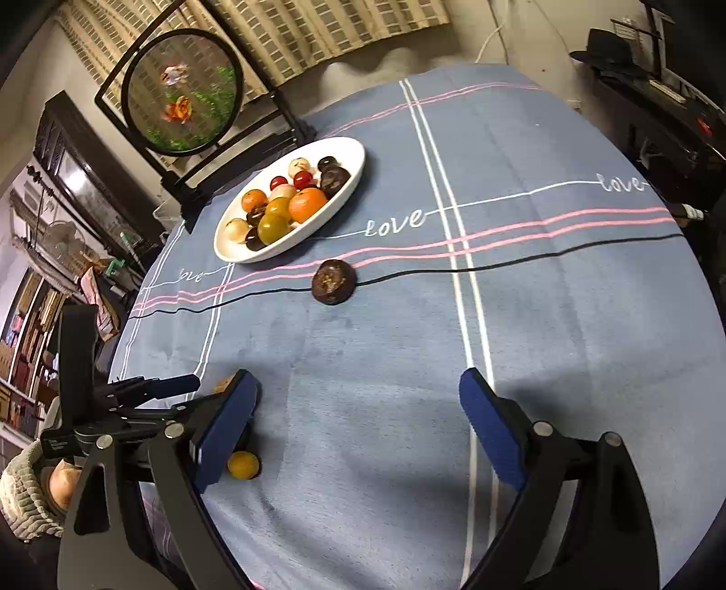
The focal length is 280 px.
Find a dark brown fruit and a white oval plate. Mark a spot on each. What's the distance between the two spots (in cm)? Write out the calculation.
Dark brown fruit: at (334, 281), depth ≈ 24.6 cm
White oval plate: at (346, 150), depth ≈ 36.7 cm
Offset in the image plane ≈ 20.0 cm
Depth offset = 36.7 - 24.6 = 12.1 cm
Straight-line distance = √(offset in the image plane² + depth offset²) = √(20.0² + 12.1²) = 23.4 cm
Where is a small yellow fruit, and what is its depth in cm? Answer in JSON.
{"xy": [243, 464], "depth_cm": 18.6}
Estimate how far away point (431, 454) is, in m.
0.150
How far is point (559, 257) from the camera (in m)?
0.169
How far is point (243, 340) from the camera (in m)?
0.289
